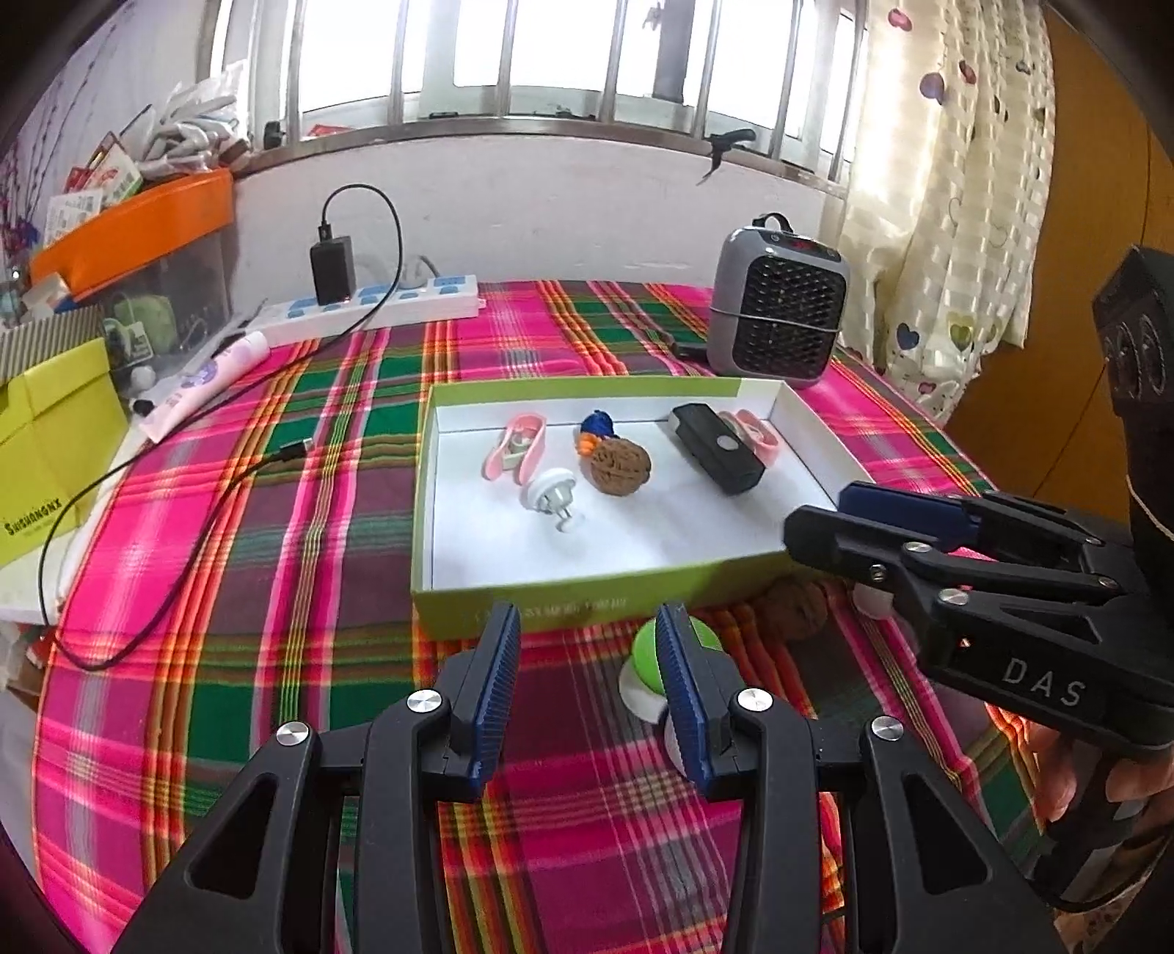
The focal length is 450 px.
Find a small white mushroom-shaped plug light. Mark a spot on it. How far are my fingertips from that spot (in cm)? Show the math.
Where the fingertips would meet: at (586, 616), depth: about 13.1 cm
Small white mushroom-shaped plug light: at (548, 494), depth: about 21.6 cm
Ahead = object depth - fingertip depth = 21.6 - 13.1 = 8.5 cm
Right of the fingertips: about -1.8 cm
Down from the fingertips: about -3.7 cm
Straight-line distance = sqrt(ahead^2 + right^2 + down^2) = sqrt(8.5^2 + (-1.8)^2 + (-3.7)^2) = 9.4 cm
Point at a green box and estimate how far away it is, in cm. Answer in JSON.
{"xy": [679, 505], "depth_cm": 24.3}
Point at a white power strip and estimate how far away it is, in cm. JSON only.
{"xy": [442, 299], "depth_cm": 39.3}
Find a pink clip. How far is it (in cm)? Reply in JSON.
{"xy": [756, 432], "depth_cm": 28.3}
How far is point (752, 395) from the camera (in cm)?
29.9
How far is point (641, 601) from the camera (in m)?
0.177
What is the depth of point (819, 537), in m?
0.124
